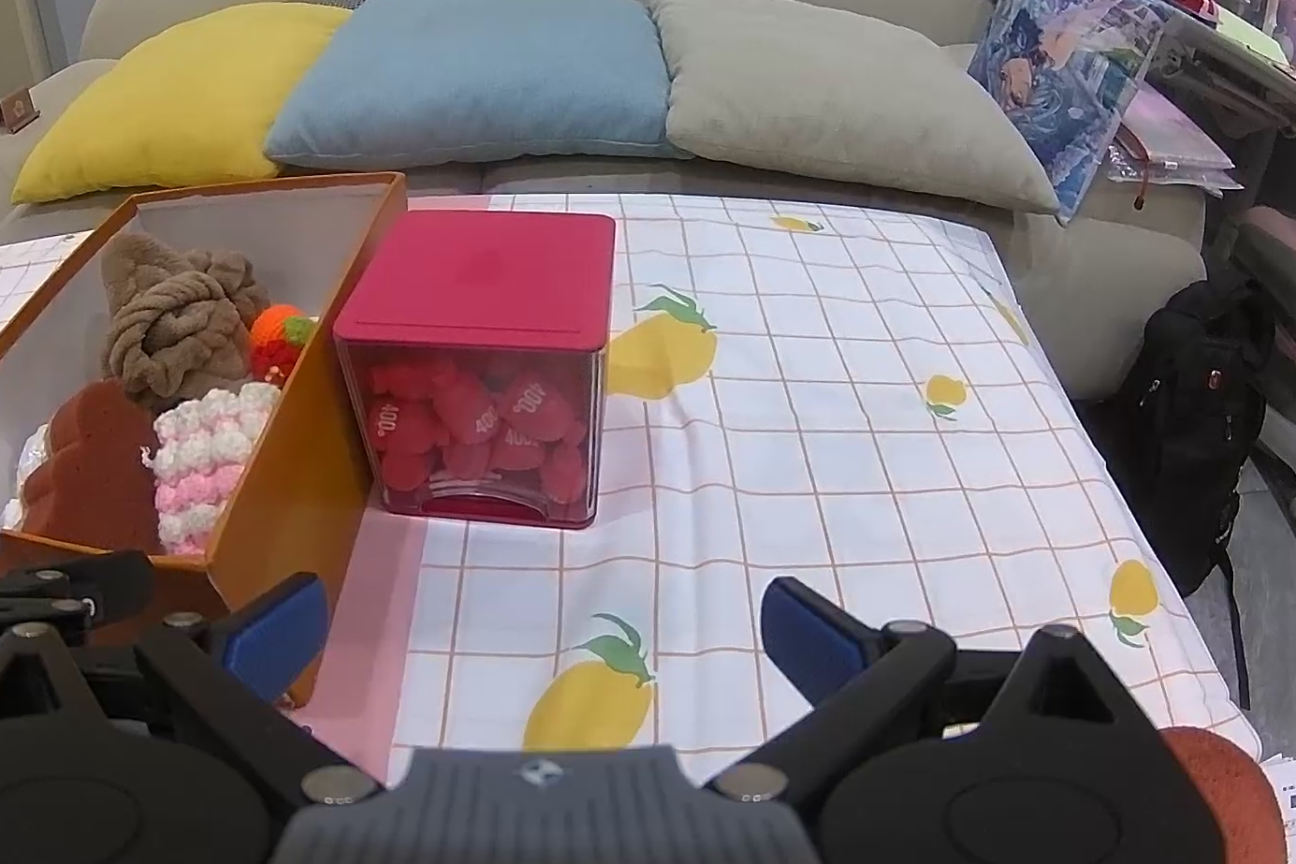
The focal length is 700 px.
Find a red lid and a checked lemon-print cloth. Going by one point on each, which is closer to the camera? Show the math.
Red lid: pixel (480, 276), depth ~ 31.9 cm
Checked lemon-print cloth: pixel (839, 441), depth ~ 39.6 cm
Comparison: 31.9 < 39.6
Answer: red lid
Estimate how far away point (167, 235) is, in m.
0.444
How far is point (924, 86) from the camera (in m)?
0.627
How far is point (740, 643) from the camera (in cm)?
30.5
